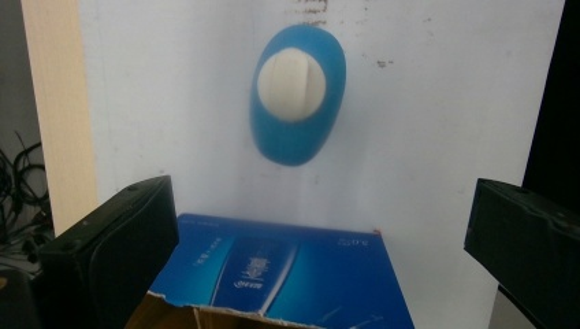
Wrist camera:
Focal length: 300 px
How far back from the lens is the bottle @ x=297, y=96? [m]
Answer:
That's 0.294 m.
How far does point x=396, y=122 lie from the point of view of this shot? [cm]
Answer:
32.0 cm or so.
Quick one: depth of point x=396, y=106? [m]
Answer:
Somewhere near 0.316 m.
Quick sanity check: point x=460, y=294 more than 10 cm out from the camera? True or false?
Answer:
true
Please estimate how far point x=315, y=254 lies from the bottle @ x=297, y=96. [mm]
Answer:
Somewhere around 156 mm.
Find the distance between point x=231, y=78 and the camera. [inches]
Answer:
Roughly 13.1 in.
